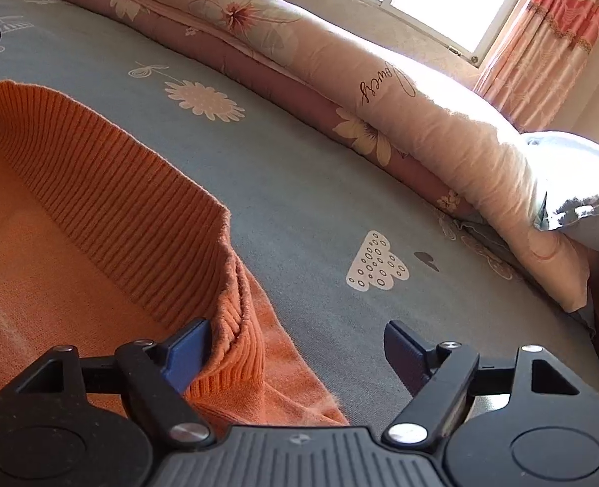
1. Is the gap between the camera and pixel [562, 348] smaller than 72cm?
yes
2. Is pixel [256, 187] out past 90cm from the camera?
no
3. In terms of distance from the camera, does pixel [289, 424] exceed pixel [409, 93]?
no
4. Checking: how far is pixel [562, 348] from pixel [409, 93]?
52.4cm
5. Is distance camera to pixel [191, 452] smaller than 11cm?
yes
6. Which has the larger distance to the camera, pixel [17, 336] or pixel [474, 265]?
pixel [474, 265]
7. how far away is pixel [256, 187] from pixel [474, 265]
37.4cm
